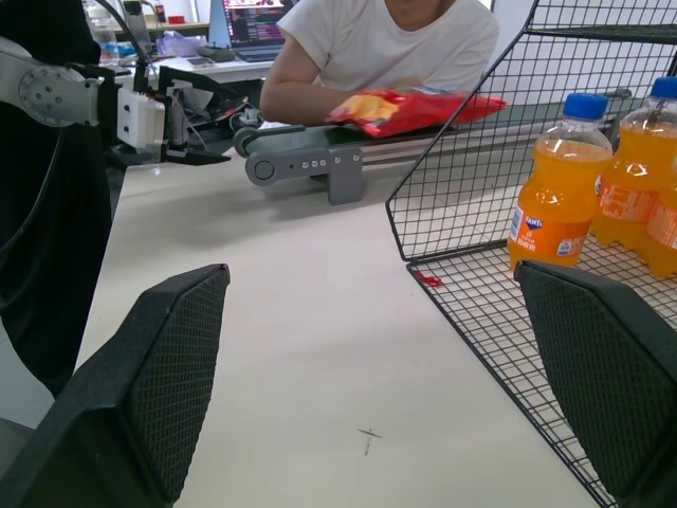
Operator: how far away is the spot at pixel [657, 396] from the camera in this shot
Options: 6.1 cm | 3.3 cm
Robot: 6.1 cm
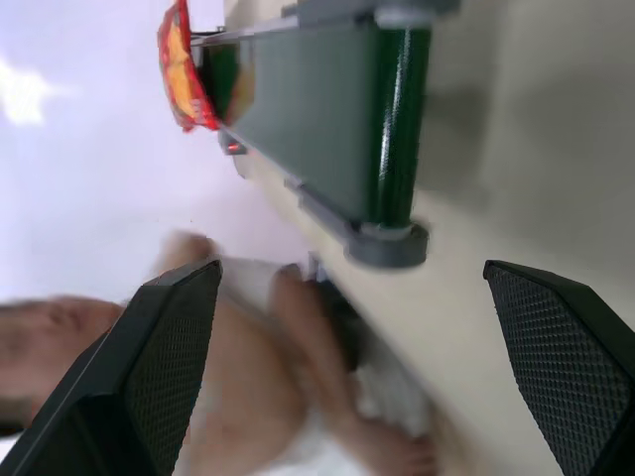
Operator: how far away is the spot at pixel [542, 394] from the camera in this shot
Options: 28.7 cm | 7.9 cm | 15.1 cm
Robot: 7.9 cm
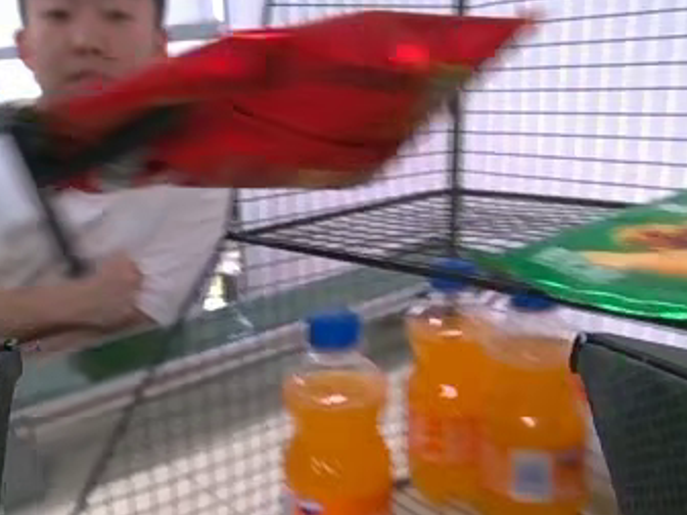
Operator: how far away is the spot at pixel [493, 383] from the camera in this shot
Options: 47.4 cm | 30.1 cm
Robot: 47.4 cm
